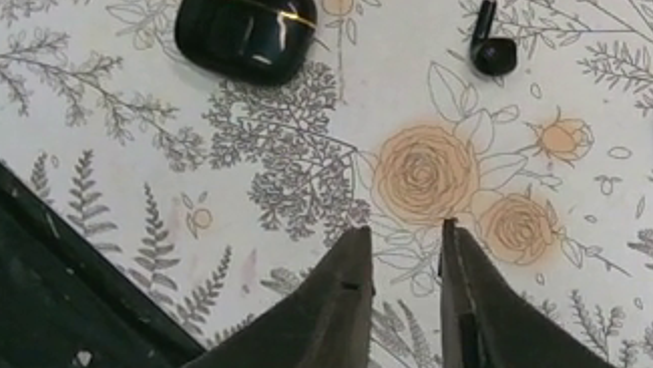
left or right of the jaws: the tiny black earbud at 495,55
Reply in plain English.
Confirmed: right.

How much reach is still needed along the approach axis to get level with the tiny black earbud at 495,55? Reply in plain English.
About 13.8 cm along the axis.

